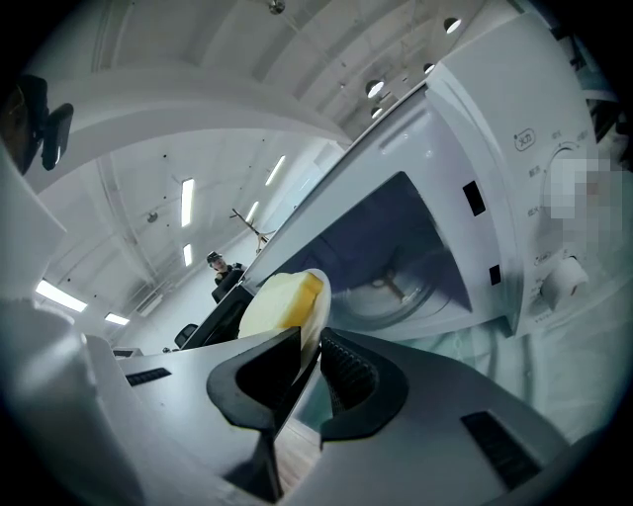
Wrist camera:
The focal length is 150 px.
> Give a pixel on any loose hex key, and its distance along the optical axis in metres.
The camera can't see the loose hex key from here.
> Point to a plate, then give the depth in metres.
<318, 299>, 0.12 metres
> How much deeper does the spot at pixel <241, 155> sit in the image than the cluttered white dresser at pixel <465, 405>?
The camera can't see the cluttered white dresser from here.
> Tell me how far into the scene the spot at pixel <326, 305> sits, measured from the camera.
About 0.12 metres.
